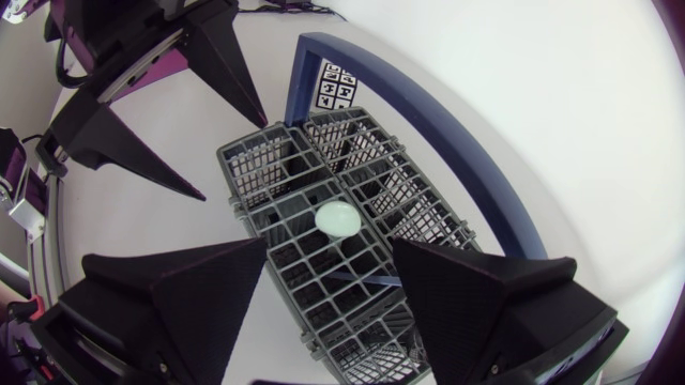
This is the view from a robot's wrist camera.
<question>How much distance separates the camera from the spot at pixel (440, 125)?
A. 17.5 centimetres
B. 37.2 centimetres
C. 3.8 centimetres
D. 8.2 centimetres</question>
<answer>D</answer>
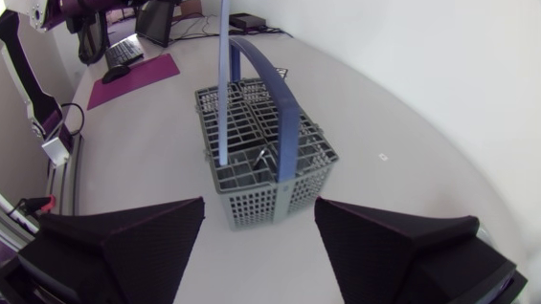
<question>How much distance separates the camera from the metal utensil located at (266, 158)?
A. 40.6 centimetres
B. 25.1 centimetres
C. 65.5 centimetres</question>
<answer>B</answer>
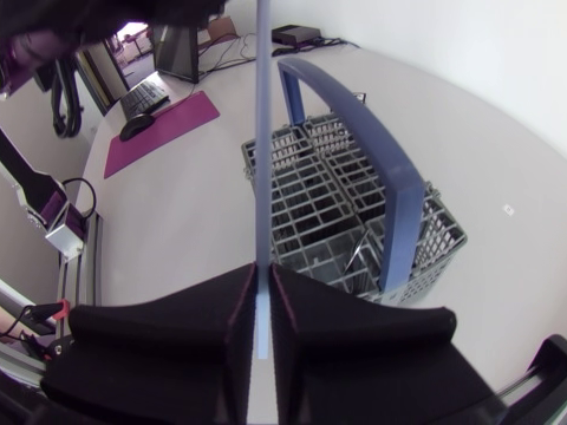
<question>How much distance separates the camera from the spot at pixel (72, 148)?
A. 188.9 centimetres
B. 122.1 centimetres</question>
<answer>A</answer>
